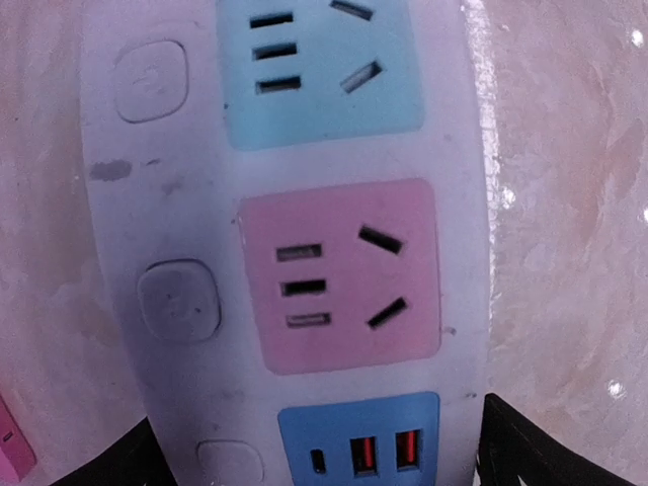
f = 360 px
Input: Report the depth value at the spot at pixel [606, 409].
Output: about 103 mm
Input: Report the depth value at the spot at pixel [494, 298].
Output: about 94 mm
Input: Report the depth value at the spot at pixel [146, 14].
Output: about 48 mm
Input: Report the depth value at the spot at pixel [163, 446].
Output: about 63 mm
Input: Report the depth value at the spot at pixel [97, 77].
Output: about 50 mm
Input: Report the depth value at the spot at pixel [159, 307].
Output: about 57 mm
